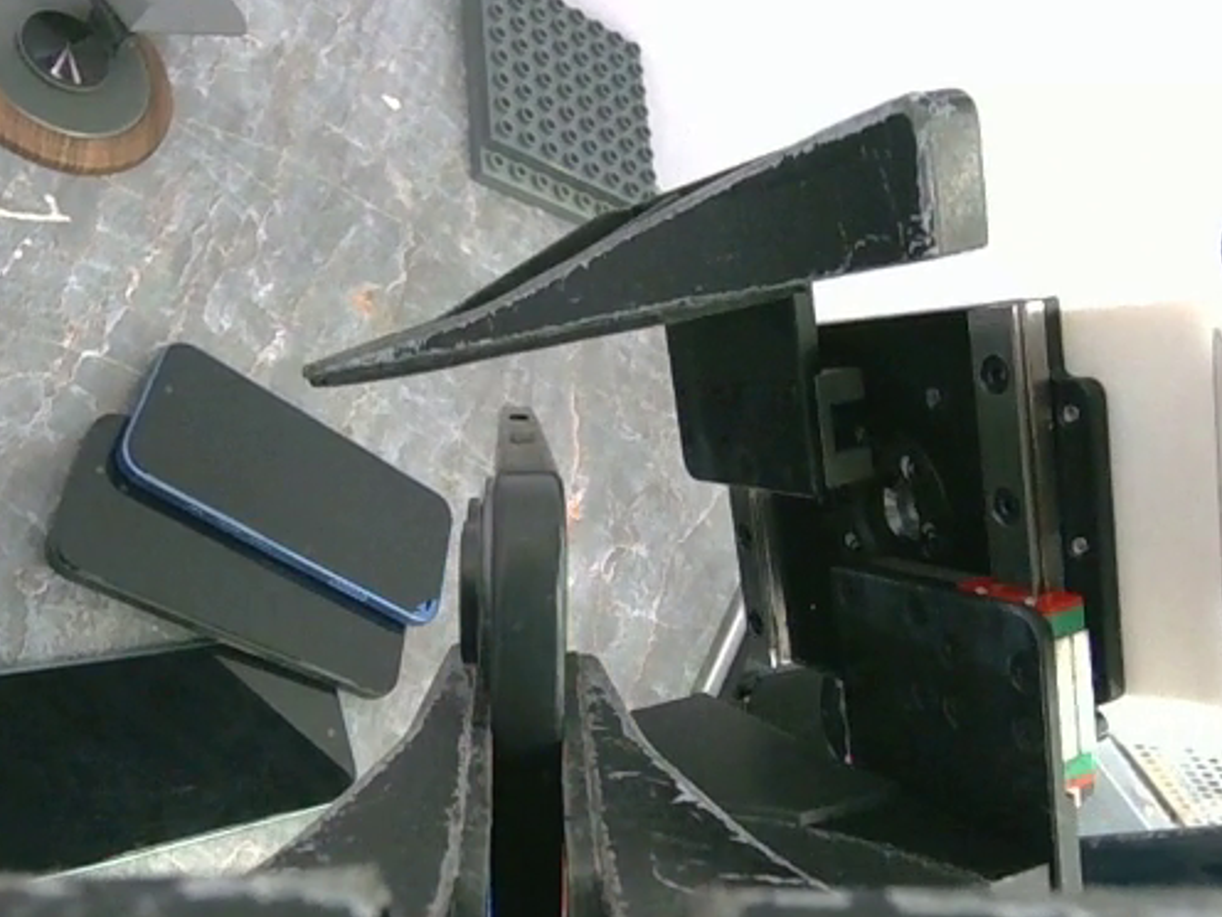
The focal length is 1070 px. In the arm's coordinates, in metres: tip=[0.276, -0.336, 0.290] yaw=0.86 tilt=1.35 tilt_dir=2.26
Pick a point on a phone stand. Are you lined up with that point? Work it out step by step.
Phone stand: pixel (35, 30)
Spot straight below the gripper: (36, 863)
Error right in the picture ≈ -0.063 m
Error up in the picture ≈ 0.312 m
Picture right, in the arm's axes = (cos(yaw), sin(yaw)) = (cos(0.86), sin(0.86)) = (0.652, 0.758)
Picture up, in the arm's axes = (-sin(yaw), cos(yaw)) = (-0.758, 0.652)
Move = error right × picture right + error up × picture up = -0.063 × (0.652, 0.758) + 0.312 × (-0.758, 0.652) = (-0.278, 0.156) m
New position = tip + move = (0.276, -0.336) + (-0.278, 0.156) = (-0.002, -0.180) m
Length of the move = √((-0.278)² + 0.156²) = 0.319 m
Lined up (within 0.02 m)? 0.319 ≥ 0.02, so no
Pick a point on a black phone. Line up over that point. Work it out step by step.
Black phone: pixel (129, 548)
Spot straight below the gripper: (36, 863)
Error right in the picture ≈ 0.009 m
Error up in the picture ≈ 0.111 m
Picture right, in the arm's axes = (cos(yaw), sin(yaw)) = (cos(0.86), sin(0.86)) = (0.652, 0.758)
Picture up, in the arm's axes = (-sin(yaw), cos(yaw)) = (-0.758, 0.652)
Move = error right × picture right + error up × picture up = 0.009 × (0.652, 0.758) + 0.111 × (-0.758, 0.652) = (-0.078, 0.079) m
New position = tip + move = (0.276, -0.336) + (-0.078, 0.079) = (0.198, -0.257) m
Length of the move = √((-0.078)² + 0.079²) = 0.111 m
Lined up to begin with (within 0.02 m)? 0.111 ≥ 0.02, so no
